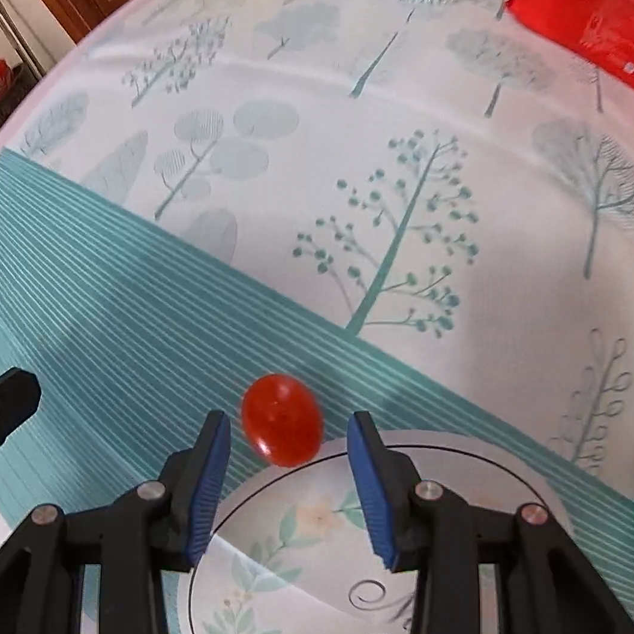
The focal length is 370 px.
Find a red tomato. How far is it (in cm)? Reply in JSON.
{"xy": [281, 420], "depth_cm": 13.1}
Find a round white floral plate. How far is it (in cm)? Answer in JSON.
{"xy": [288, 604], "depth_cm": 13.5}
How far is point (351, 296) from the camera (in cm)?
16.5
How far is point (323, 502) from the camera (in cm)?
14.5
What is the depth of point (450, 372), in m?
0.148
